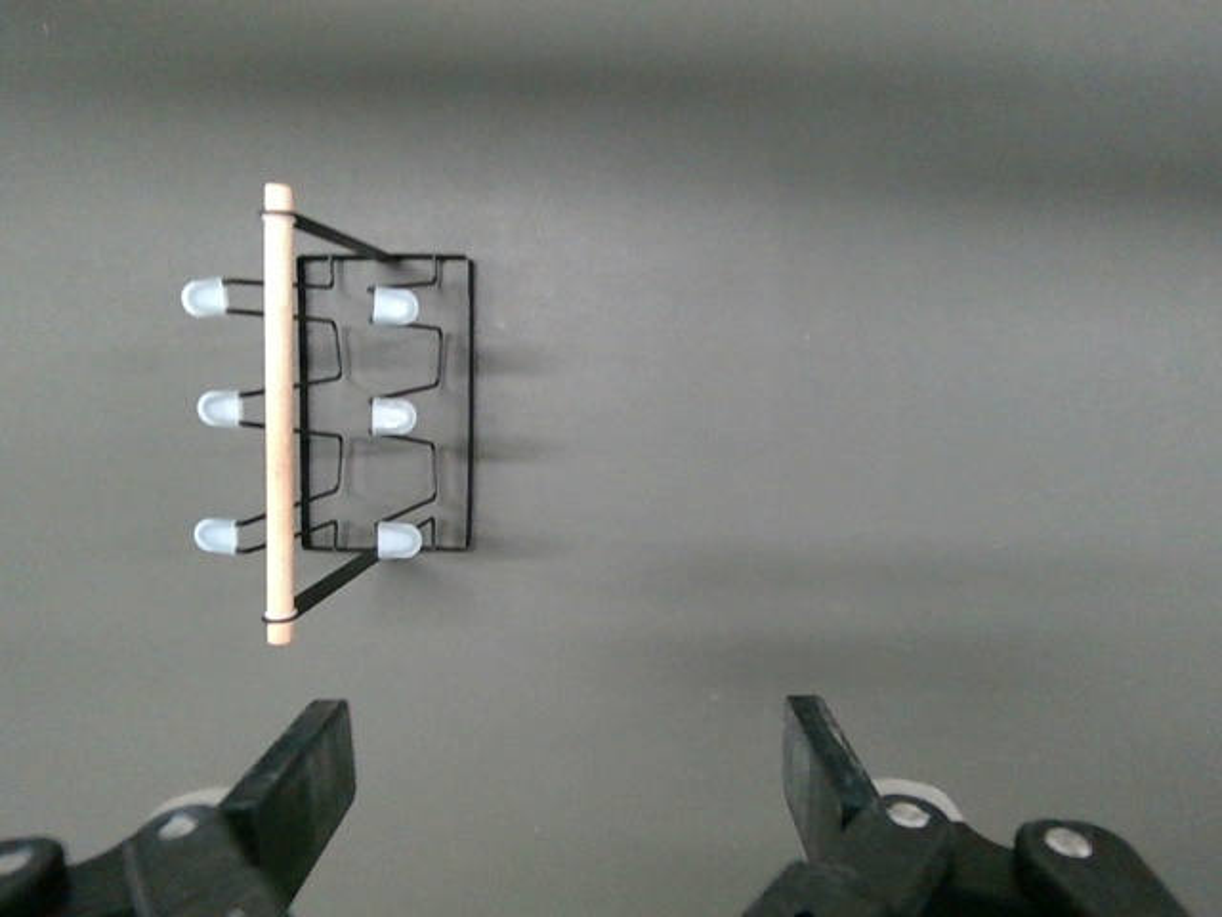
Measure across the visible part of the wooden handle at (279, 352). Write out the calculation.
Physical size ~ 25.0 cm
Opposite edges: (279, 184), (279, 644)
Size in pixels = 644 - 184 = 460 px
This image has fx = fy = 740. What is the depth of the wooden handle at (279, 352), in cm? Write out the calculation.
Distance = focal length * physical size / size in pixels = 740 * 25.0 / 460 = 40.2 cm
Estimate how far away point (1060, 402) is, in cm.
55.9
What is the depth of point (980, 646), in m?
0.58
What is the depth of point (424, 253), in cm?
56.1
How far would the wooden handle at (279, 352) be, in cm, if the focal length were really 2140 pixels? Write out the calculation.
Distance = focal length * physical size / size in pixels = 2140 * 25.0 / 460 = 116.3 cm
